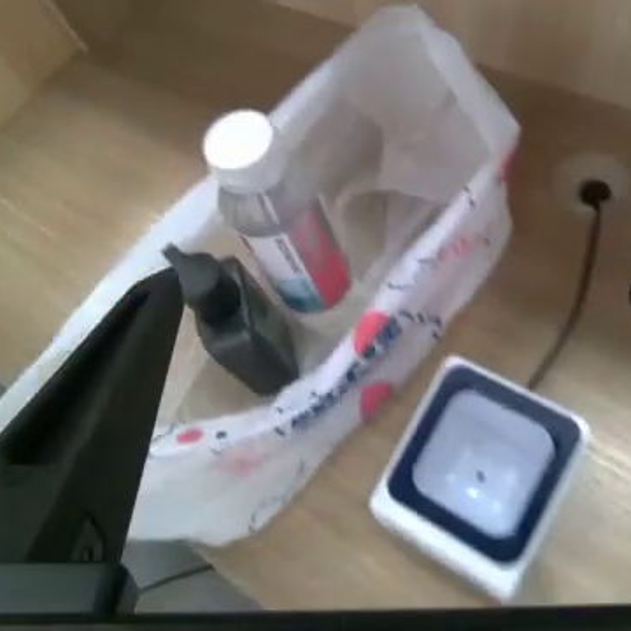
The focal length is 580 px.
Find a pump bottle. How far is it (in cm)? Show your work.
Location: (230, 325)
Opposite edges: (200, 337), (258, 291)
Apparent size = √((258 − 200)² + (337 − 291)²) = 74 px
True size ≈ 4.8 cm
Depth = focal length × true size ÷ apparent size = 580 × 4.8 ÷ 74 = 37.6 cm
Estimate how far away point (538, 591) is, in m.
0.323
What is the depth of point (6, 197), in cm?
55.6
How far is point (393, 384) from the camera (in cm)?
39.5
